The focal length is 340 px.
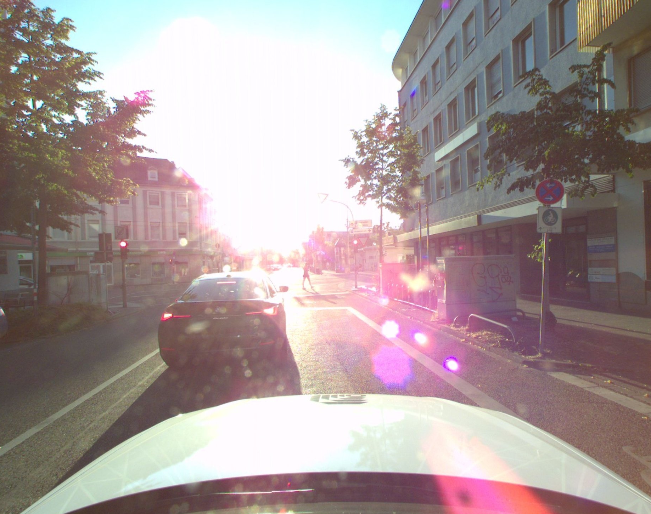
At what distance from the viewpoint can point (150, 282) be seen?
39.1 m

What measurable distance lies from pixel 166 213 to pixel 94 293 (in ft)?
98.2

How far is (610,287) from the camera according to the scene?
9407 mm

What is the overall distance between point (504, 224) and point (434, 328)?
7882mm

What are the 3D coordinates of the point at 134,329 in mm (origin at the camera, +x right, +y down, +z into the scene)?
(-5110, 1937, 9314)

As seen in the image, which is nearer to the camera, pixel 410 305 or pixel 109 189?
pixel 109 189

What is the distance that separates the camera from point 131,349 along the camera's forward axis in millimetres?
6777

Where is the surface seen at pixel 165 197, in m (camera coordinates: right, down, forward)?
(-18.37, -6.75, 40.27)

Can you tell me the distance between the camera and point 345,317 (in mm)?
10074

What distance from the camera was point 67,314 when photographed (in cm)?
996

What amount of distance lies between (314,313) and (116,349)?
18.7ft

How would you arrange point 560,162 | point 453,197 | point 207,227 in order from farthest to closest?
point 207,227 → point 453,197 → point 560,162

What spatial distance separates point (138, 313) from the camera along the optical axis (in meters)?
13.3

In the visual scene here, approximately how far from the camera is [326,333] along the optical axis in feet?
25.5

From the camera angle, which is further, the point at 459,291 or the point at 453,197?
the point at 453,197

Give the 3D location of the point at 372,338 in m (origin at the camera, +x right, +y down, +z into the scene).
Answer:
(0.99, 1.66, 7.01)

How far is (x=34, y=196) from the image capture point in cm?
1147

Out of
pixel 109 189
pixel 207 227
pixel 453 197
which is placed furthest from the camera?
pixel 207 227

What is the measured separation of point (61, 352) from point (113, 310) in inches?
319

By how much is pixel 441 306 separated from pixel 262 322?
18.9ft

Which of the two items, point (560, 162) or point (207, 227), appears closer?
point (560, 162)

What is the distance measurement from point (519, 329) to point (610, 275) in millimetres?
4964

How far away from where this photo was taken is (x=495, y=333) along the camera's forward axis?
6.58 m
